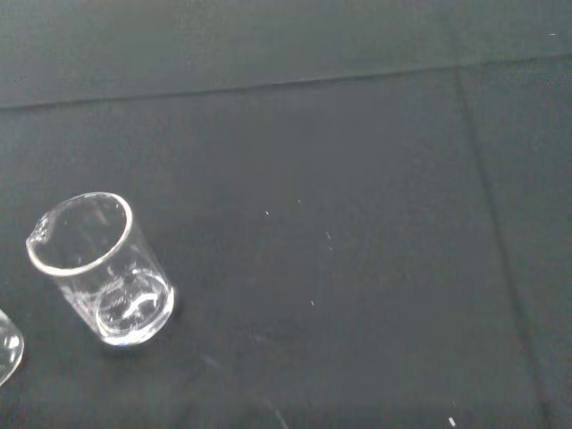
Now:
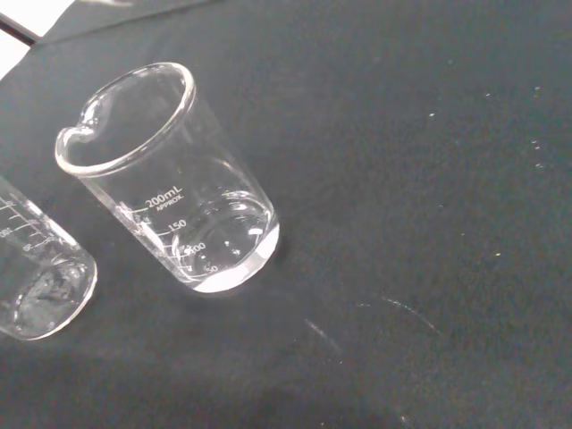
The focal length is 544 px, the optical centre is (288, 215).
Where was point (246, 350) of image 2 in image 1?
[162, 381]
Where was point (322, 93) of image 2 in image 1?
[189, 192]
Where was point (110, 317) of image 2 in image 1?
[43, 372]
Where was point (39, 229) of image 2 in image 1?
out of view
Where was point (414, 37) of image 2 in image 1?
[250, 154]
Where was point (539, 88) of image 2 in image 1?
[330, 198]
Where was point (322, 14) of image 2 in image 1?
[179, 126]
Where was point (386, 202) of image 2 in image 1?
[246, 273]
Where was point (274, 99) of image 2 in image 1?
[151, 194]
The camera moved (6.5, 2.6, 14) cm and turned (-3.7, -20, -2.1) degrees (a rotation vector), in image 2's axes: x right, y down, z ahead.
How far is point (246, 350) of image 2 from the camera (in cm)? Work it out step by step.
In image 1: (162, 381)
Lens distortion: small
With the camera's turn undone = (162, 381) rotated by (3.7, 20, 2.1) degrees = (350, 339)
Parallax in x = 350 - 246 = 104 px
Pixels from centre = 350 - 288 = 62 px
Depth = (focal length * move right - pixels from centre * move ahead) / parallax = (544 * 6.5 - 62 * 14) / 104 = (3536 - 868) / 104 = 2668 / 104 = 25.7 cm
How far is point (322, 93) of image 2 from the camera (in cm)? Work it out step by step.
In image 1: (189, 192)
Lens distortion: small
With the camera's turn undone = (189, 192) rotated by (3.7, 20, 2.1) degrees = (382, 156)
Parallax in y = 156 - 93 = 63 px
Pixels from centre = 156 - 215 = -59 px
Depth = (focal length * move down - pixels from centre * move ahead) / parallax = (544 * 2.6 - (-59) * 14) / 63 = (1414.4 - (-826)) / 63 = 2240.4 / 63 = 35.6 cm
